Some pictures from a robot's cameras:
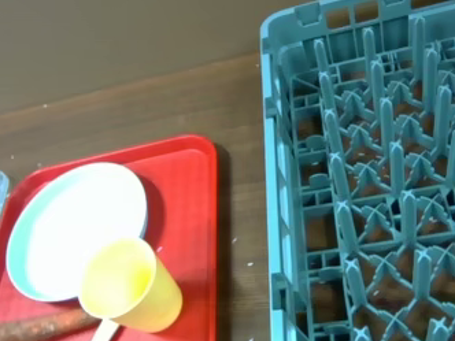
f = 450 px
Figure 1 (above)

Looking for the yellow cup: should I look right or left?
Left.
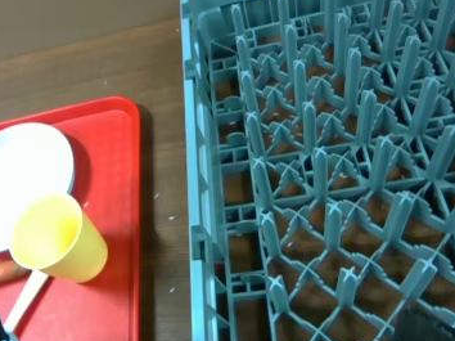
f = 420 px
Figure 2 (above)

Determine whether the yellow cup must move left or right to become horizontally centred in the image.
Right.
